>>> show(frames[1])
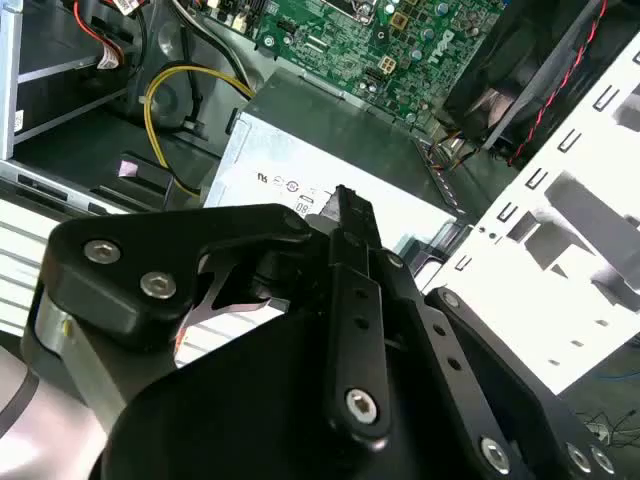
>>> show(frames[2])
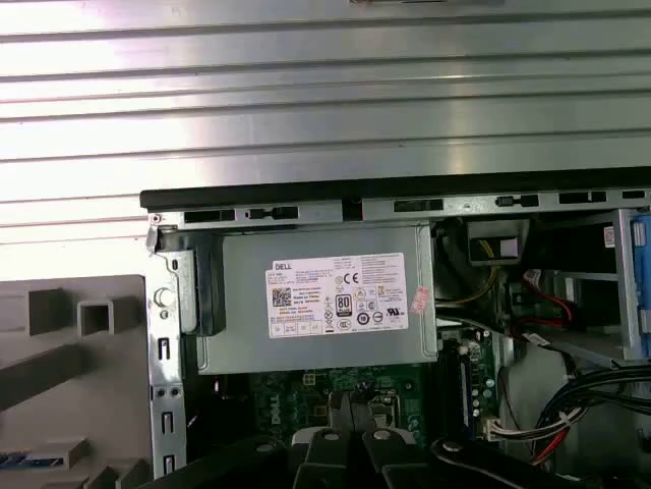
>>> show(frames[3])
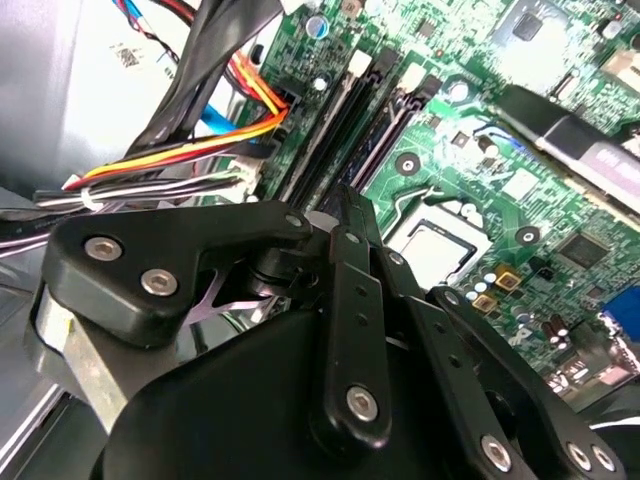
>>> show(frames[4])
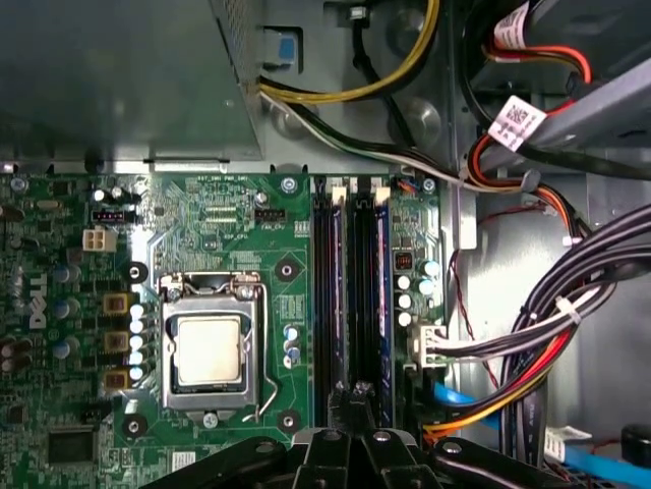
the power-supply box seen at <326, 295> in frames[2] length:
11.5 cm
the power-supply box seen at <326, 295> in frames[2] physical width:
7.8 cm
